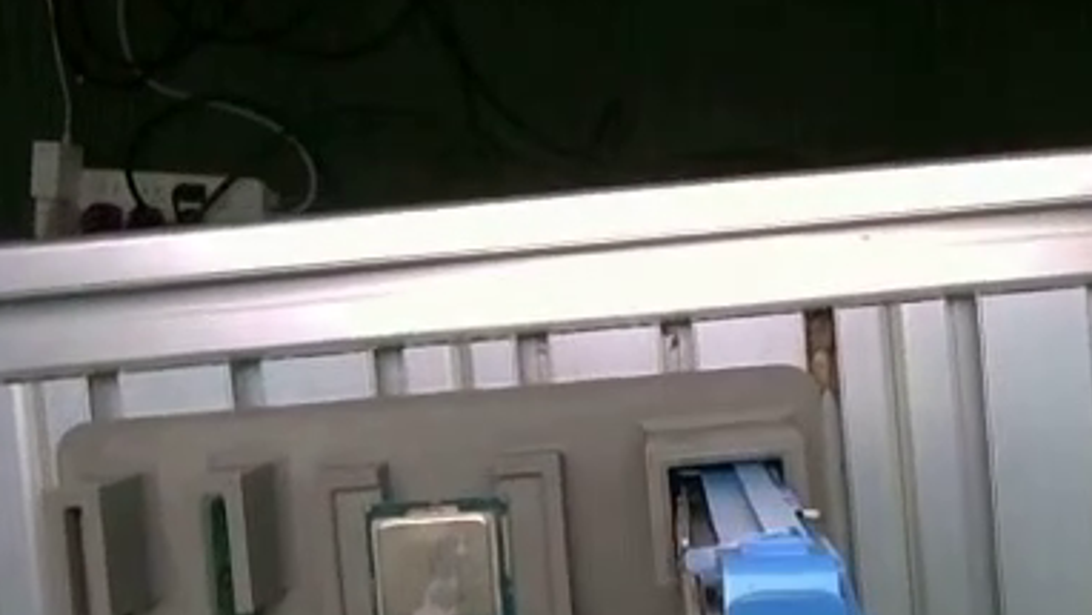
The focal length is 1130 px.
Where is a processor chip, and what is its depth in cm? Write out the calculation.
Position in the image: (435, 553)
Opposite edges: (372, 575), (500, 567)
Apparent size = sqrt((500 - 372)^2 + (575 - 567)^2) = 128 px
Real size ≈ 3.4 cm
Distance = focal length * real size / apparent size = 1130 * 3.4 / 128 = 30.0 cm
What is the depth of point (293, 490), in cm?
30.3
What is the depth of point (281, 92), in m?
1.14
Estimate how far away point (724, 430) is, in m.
0.30
